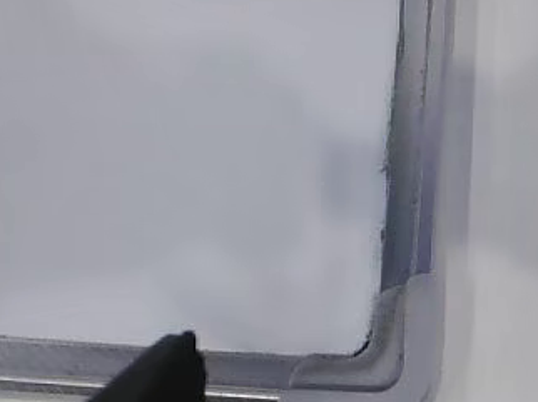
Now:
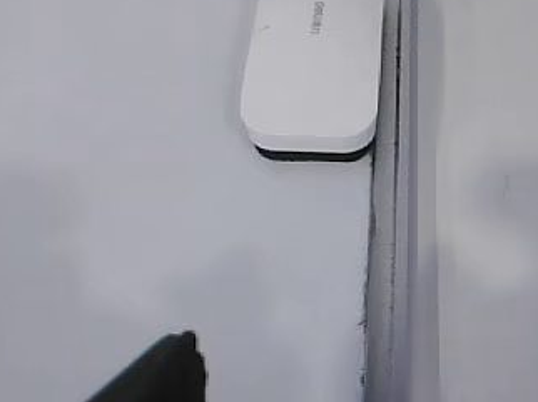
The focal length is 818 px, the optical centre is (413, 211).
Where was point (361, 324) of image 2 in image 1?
[383, 171]
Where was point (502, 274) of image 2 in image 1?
out of view
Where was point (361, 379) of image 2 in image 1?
[381, 233]
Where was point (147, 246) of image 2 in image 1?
[135, 54]
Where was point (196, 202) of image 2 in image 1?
[191, 1]
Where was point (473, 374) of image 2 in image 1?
[507, 231]
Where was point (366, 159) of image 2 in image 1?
out of view
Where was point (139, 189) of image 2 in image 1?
out of view
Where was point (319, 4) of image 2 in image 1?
out of view
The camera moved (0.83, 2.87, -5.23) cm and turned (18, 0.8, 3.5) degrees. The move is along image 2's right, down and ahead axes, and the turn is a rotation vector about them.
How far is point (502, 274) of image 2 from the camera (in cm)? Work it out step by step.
Same point in image 1: out of view, so can't triangulate
Estimated depth ~ 35.1 cm
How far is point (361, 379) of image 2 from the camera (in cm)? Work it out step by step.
Same point in image 1: (381, 233)
Lens distortion: small
With the camera's turn undone = (381, 233) rotated by (-18, -0.8, -3.5) degrees = (377, 504)
Shift in y = 504 - 379 = 125 px
Pixels from centre = 504 - 211 = 293 px
Depth = (focal length * move down - pixels from centre * move ahead) / shift = (818 * 2.87 - 293 * (-5.23)) / 125 = (2347.66 - (-1532.39)) / 125 = 3880.05 / 125 = 31.0 cm
